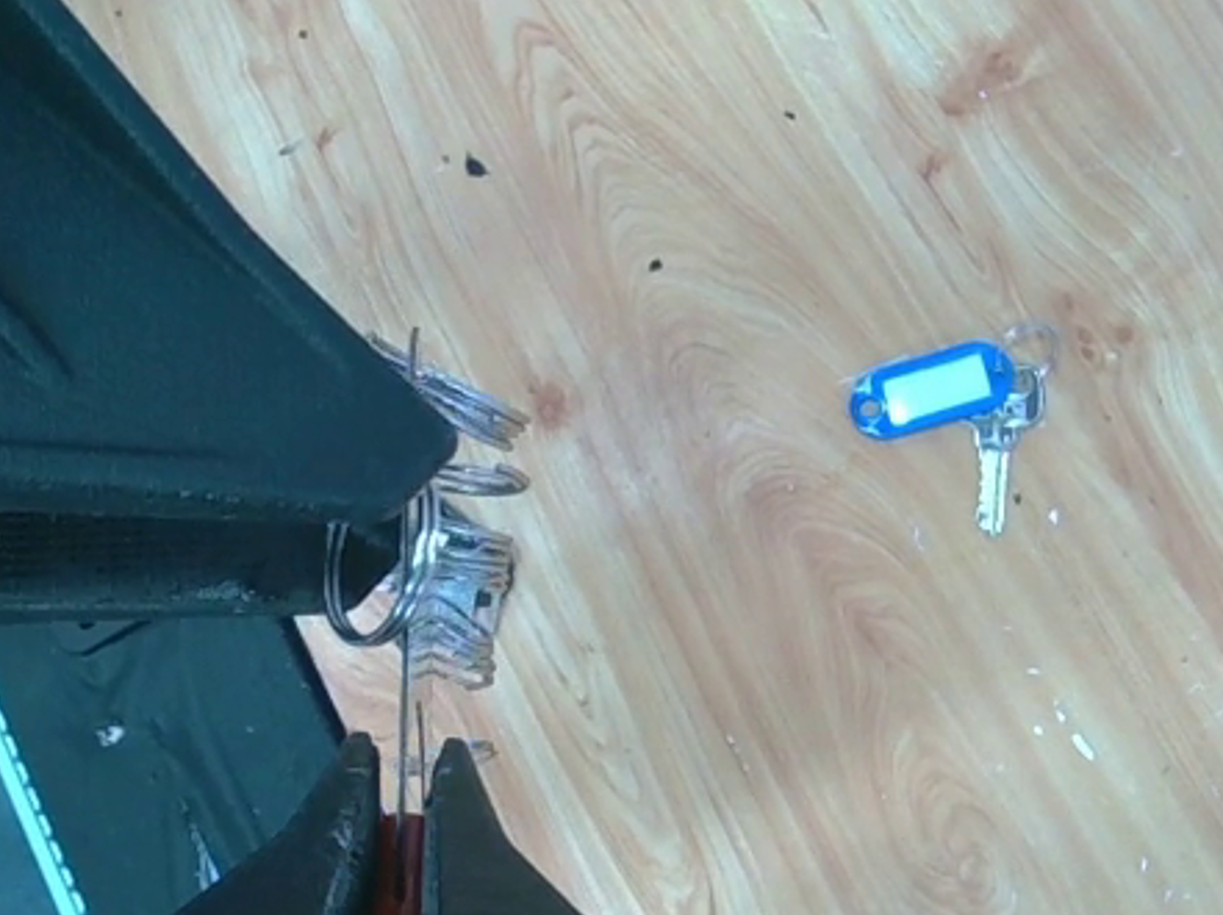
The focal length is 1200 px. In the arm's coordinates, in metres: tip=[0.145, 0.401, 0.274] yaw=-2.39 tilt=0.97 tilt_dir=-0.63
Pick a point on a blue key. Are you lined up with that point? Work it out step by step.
Blue key: pixel (947, 386)
Spot straight below the gripper: (643, 728)
Error right in the image ≈ 0.095 m
Error up in the image ≈ 0.105 m
Image right, in the arm's axes = (cos(yaw), sin(yaw)) = (cos(-2.39), sin(-2.39)) = (-0.731, -0.683)
Image up, in the arm's axes = (-sin(yaw), cos(yaw)) = (0.683, -0.731)
Move = error right · image right + error up · image up = 0.095 · (-0.731, -0.683) + 0.105 · (0.683, -0.731) = (0.002, -0.142) m
Target = tip + move = (0.145, 0.401) + (0.002, -0.142) = (0.147, 0.259) m
Length of the move = √(0.002² + (-0.142)²) = 0.142 m
Lined up (within 0.02 m)? 0.142 ≥ 0.02, so no
